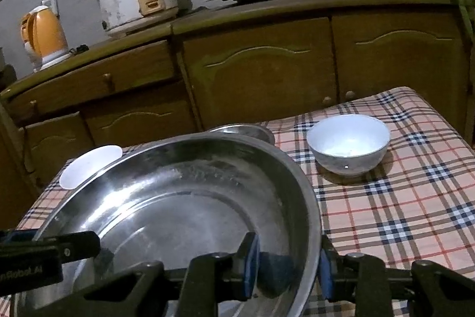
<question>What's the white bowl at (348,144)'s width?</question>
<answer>approximately 122 millimetres</answer>
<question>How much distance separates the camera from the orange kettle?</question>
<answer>approximately 802 millimetres</answer>
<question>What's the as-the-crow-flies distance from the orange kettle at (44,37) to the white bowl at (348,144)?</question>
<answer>approximately 1082 millimetres</answer>
